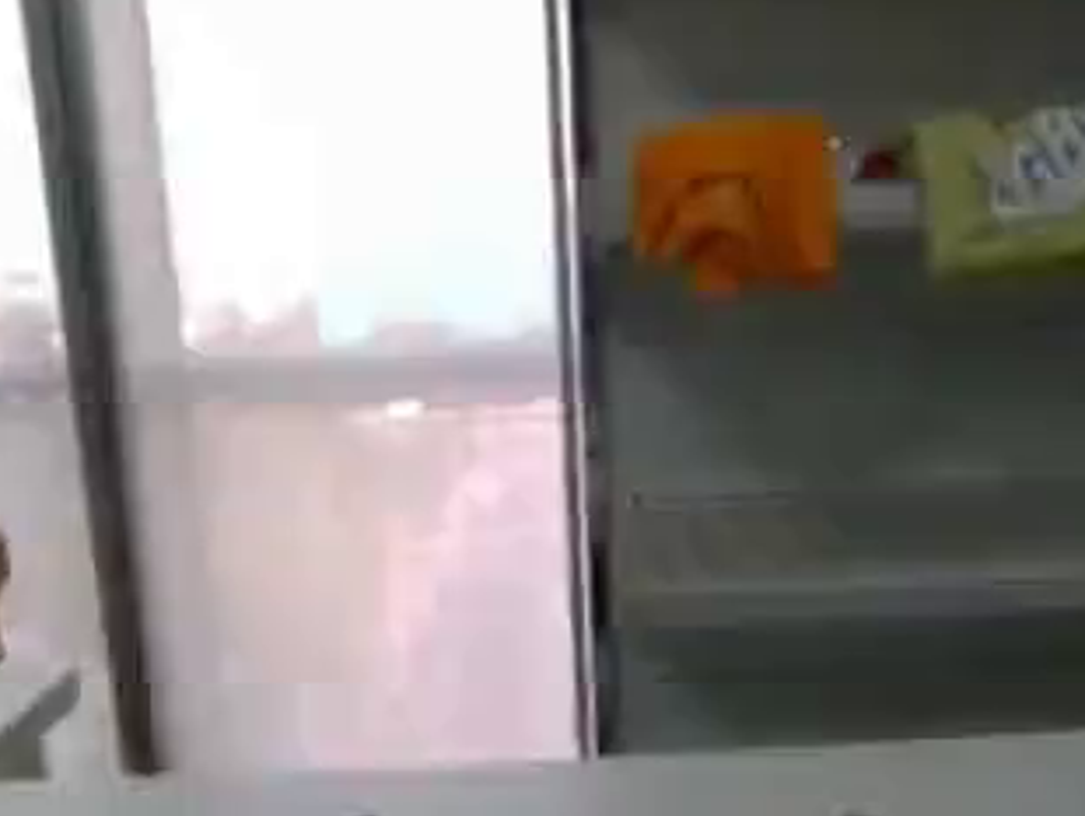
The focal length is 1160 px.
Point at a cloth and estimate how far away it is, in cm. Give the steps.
Pixel: (733, 173)
Edges: (635, 206), (834, 206)
Apparent size = 834 − 635 = 199 px
Actual size ≈ 17.8 cm
Depth = focal length × actual size ÷ apparent size = 1160 × 17.8 ÷ 199 = 103.8 cm
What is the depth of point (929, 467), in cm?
146.0
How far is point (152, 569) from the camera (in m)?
1.739
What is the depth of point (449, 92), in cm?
157.0
